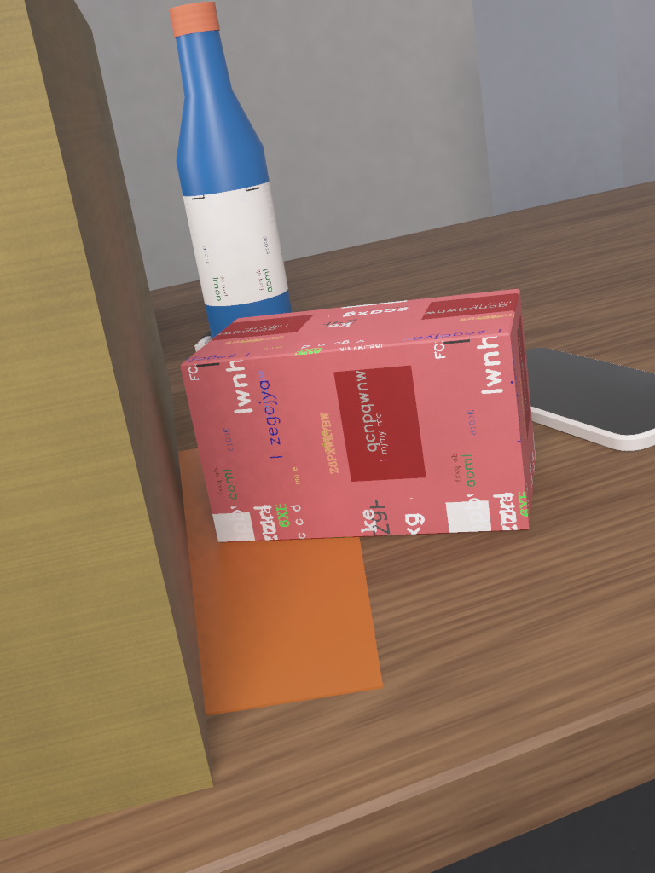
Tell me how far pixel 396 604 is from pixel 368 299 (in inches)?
19.82

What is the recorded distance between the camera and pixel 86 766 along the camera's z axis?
252 mm

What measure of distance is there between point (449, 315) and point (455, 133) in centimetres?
314.0

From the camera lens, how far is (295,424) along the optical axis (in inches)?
14.78

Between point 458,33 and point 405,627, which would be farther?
point 458,33

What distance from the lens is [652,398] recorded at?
1.512 ft

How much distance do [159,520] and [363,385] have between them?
0.120 meters

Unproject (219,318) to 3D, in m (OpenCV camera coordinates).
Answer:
(-0.075, -0.082, 0.678)

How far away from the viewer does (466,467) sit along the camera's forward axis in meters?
0.366

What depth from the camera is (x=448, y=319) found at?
0.377 metres

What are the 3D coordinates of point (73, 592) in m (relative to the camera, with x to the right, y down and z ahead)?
(-0.061, 0.038, 0.237)

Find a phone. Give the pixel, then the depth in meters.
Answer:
(592, 399), 0.473 meters

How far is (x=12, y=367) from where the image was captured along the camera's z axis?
21.8cm

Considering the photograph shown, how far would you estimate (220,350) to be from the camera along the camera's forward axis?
387mm

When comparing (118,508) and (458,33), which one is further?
(458,33)

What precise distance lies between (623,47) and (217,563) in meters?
1.521

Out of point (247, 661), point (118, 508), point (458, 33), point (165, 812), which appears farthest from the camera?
point (458, 33)

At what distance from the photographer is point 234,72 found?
11.812 ft
